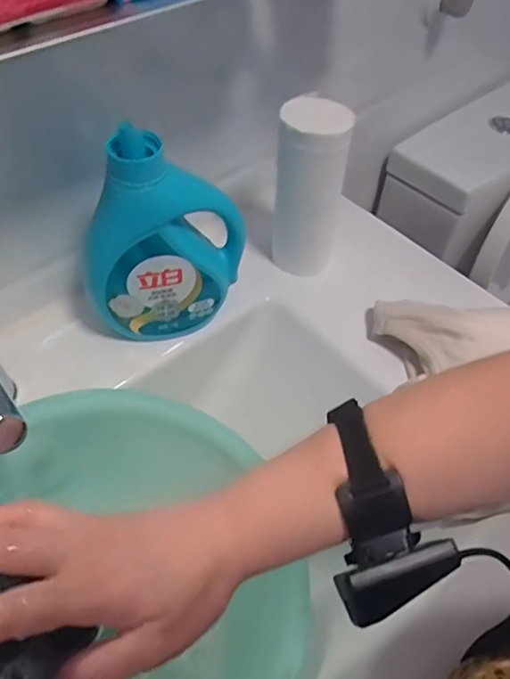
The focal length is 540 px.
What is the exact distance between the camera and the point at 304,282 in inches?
25.89

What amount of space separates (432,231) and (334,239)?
34.8cm

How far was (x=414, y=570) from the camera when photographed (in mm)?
308

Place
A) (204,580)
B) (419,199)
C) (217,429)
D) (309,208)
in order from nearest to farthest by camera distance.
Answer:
(204,580) < (217,429) < (309,208) < (419,199)

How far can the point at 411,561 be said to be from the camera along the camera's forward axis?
310mm

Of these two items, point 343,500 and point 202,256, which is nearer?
point 343,500

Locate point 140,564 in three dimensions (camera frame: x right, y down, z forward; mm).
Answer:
(-58, 114, 272)

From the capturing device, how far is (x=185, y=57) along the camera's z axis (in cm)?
55.9

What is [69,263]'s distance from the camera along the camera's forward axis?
1.846ft

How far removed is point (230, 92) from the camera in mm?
579

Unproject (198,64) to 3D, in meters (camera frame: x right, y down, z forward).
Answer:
(-0.059, -0.288, 0.562)

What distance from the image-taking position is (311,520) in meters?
0.295

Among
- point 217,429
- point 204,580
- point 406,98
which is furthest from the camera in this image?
point 406,98

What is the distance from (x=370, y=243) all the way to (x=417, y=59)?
337 millimetres

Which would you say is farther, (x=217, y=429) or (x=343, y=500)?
(x=217, y=429)

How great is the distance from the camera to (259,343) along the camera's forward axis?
649 millimetres

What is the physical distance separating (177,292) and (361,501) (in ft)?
0.969

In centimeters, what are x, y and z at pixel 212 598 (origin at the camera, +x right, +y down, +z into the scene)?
(-2.2, 13.4, 27.8)

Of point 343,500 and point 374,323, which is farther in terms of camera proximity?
point 374,323

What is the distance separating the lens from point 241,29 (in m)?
0.524

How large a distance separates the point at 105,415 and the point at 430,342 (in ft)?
1.078

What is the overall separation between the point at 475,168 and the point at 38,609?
104.2 cm

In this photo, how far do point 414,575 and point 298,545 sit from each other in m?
0.072
